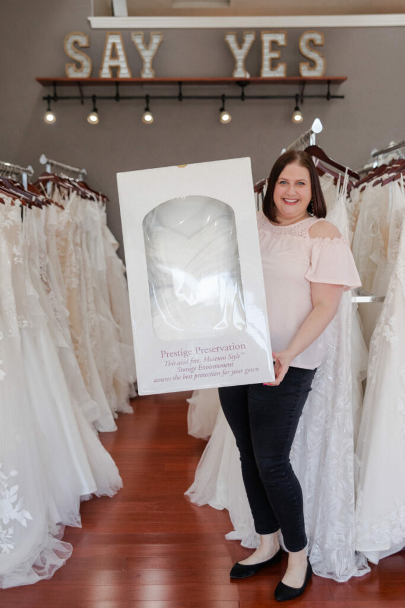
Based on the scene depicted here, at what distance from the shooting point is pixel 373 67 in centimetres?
448

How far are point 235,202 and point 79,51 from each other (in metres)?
3.83

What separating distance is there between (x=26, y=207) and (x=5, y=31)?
3.01 m

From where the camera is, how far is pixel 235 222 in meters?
1.33

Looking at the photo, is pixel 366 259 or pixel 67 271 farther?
pixel 67 271

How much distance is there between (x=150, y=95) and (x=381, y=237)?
3189 millimetres

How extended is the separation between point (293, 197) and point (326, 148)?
3.32 m

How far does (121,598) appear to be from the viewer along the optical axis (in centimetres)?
169

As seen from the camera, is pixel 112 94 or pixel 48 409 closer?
pixel 48 409

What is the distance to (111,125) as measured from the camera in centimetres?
455

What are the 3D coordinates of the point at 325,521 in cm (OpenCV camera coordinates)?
(45, 79, 178)

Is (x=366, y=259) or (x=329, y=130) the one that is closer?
(x=366, y=259)

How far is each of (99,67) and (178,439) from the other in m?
3.37

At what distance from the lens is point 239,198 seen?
4.34ft

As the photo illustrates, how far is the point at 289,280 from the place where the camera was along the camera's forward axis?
1.51 meters

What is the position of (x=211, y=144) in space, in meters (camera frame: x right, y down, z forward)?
(0.08, -1.49, 4.59)

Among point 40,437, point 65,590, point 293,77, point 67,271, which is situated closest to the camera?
point 65,590

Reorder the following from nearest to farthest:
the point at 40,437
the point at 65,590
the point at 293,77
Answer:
the point at 65,590
the point at 40,437
the point at 293,77

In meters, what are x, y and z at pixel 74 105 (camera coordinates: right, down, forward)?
(-1.18, -1.83, 4.52)

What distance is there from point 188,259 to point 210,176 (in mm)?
232

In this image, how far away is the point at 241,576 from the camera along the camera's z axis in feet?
5.79

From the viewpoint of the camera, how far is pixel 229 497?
220cm

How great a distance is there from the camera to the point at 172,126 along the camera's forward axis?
4578 mm
